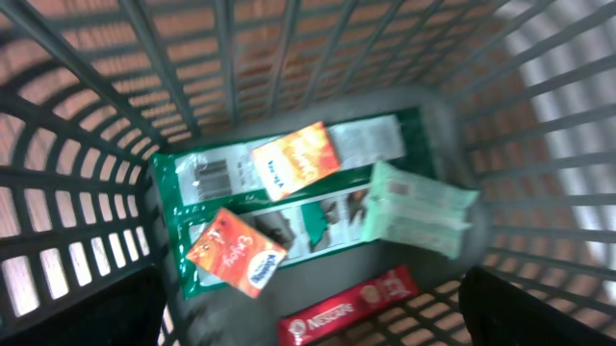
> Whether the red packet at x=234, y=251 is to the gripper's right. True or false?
false
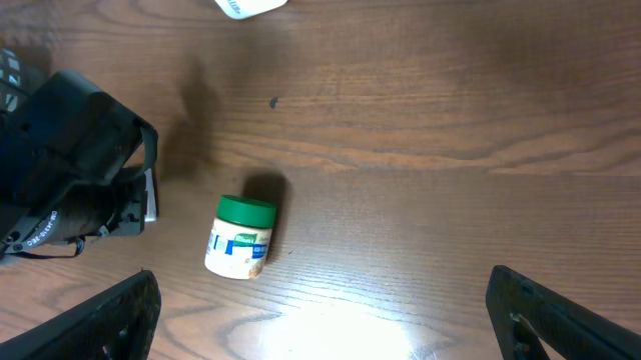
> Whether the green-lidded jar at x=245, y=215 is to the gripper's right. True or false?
false
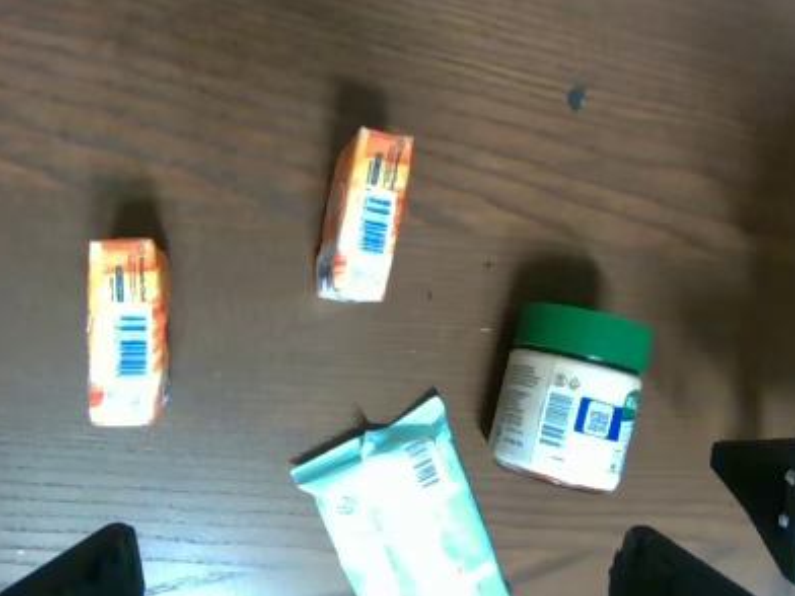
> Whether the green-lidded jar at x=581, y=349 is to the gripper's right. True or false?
true
